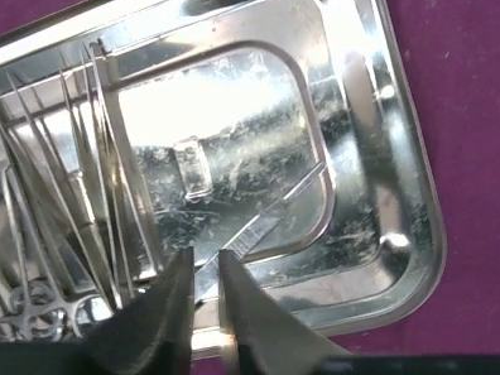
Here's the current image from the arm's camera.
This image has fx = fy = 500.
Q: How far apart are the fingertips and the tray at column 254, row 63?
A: 97 millimeters.
